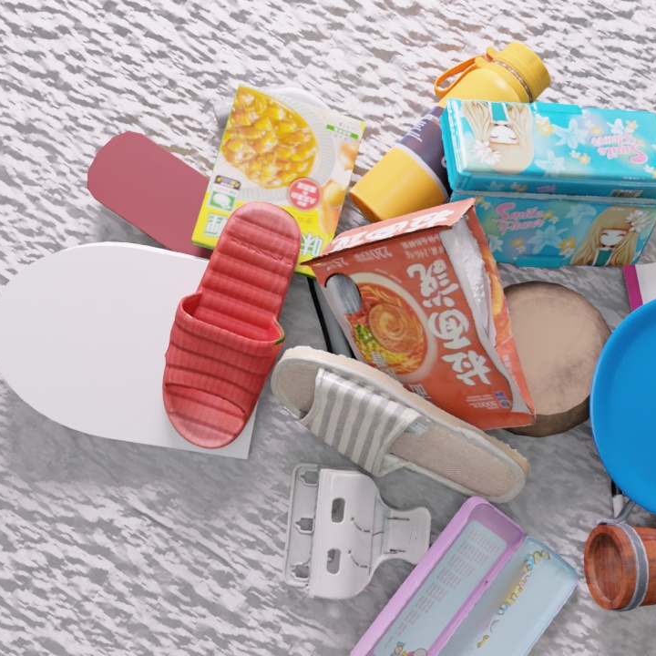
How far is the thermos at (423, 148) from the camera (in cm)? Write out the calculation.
Edges: (525, 45), (369, 221)
Physical size parallel to the image plane ≈ 24.0 cm
Apparent size = √((525 - 369)² + (221 - 45)²) = 235 px
Focal length ≈ 840 px
Depth = focal length × physical size / apparent size = 840 × 24.0 / 235 = 85.8 cm
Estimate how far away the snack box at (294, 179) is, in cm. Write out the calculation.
Edges: (341, 114), (296, 272)
Physical size parallel to the image plane ≈ 16.4 cm
Apparent size = √((341 - 296)² + (272 - 114)²) = 164 px
Depth = focal length × physical size / apparent size = 840 × 16.4 / 164 = 84.0 cm
